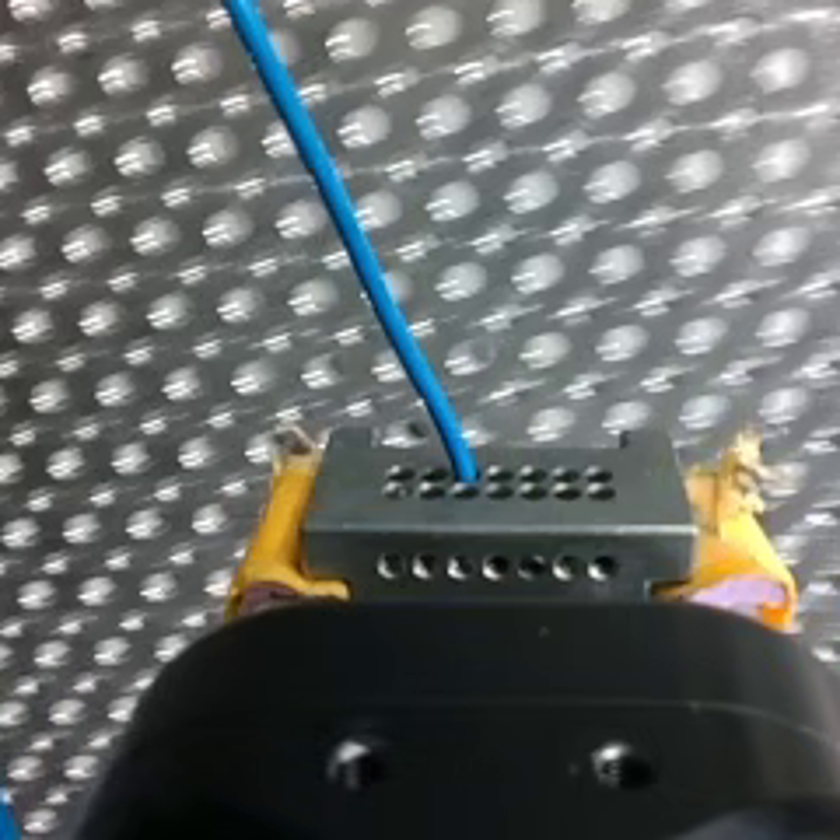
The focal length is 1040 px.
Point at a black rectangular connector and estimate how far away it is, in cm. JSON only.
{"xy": [572, 526], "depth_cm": 11.2}
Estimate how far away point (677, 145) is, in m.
0.253
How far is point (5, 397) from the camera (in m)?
0.301
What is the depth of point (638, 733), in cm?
7.3
